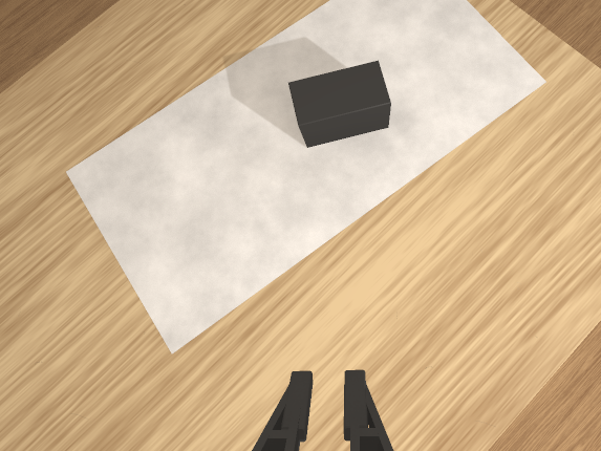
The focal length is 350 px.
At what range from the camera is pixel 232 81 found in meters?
0.466

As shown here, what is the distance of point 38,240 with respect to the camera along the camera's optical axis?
1.540ft

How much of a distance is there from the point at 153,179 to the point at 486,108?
0.414 meters

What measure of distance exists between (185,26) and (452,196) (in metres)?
0.417

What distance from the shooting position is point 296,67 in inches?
17.86

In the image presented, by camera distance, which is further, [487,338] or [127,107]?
[127,107]

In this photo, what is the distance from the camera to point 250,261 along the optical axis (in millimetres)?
412

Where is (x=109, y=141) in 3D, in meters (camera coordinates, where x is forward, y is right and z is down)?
(0.481, -0.233, -0.106)

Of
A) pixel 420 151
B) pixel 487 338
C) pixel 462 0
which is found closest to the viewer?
pixel 487 338

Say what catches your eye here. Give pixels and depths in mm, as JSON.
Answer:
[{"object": "block", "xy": [341, 104], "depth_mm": 369}]

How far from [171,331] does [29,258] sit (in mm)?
197

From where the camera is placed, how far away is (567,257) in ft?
1.125

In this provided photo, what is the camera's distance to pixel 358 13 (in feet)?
1.488

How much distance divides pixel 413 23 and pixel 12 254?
56.6 centimetres

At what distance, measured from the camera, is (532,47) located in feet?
1.309

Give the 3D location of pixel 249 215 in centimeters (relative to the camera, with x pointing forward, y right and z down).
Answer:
(42.4, -5.7, -1.2)

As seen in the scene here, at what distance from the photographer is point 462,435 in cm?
33.2
